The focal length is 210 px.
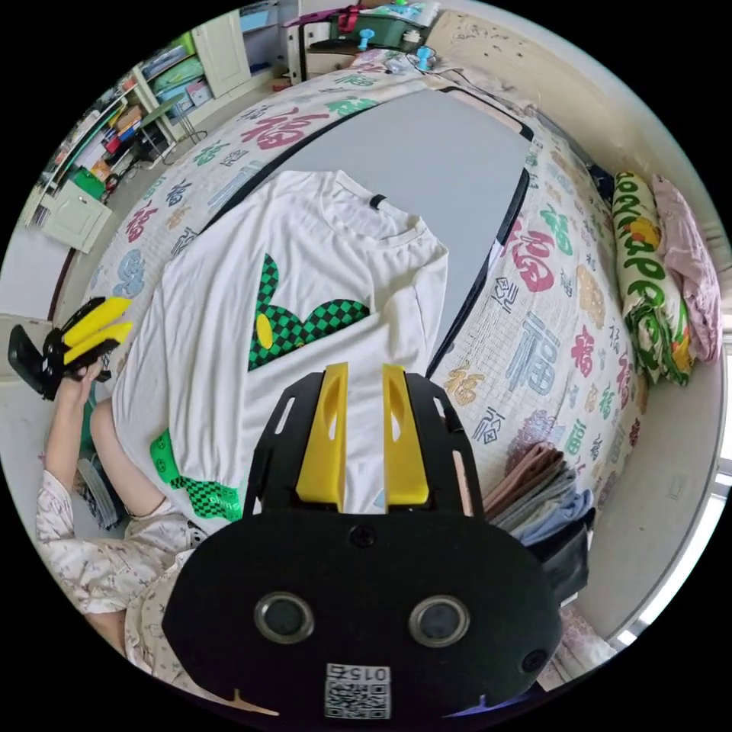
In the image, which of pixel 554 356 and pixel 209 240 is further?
pixel 554 356

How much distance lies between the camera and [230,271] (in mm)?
331

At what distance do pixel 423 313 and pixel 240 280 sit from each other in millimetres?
330

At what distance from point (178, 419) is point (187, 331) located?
17.2 cm

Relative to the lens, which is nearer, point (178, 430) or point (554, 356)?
point (178, 430)

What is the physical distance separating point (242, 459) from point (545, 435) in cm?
68.4

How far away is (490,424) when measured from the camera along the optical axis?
0.40 metres

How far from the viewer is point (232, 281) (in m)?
0.33

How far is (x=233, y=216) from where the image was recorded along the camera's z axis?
315 millimetres

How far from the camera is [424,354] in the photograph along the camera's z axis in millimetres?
341

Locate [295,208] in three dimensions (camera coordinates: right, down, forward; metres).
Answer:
(-0.131, -0.321, 0.342)

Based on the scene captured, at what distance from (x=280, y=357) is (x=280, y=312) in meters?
0.08

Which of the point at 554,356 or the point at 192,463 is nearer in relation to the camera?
the point at 192,463

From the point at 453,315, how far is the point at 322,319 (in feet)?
0.78

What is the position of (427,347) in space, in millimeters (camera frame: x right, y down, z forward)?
(110, -40, 347)

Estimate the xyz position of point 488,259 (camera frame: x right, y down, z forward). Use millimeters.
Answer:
(274, -241, 381)

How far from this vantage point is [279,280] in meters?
0.34

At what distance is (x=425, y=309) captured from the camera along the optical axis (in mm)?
341

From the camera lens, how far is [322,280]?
0.35 m

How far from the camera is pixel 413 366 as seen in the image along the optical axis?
33.4cm

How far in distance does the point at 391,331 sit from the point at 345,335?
0.244 feet
